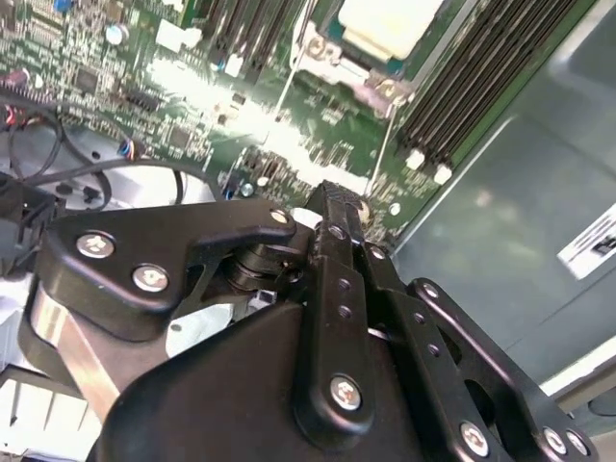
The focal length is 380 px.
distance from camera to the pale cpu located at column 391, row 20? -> Approximately 7.5in.
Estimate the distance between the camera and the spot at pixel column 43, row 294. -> Approximately 2.7in.
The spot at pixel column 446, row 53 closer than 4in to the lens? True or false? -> False.
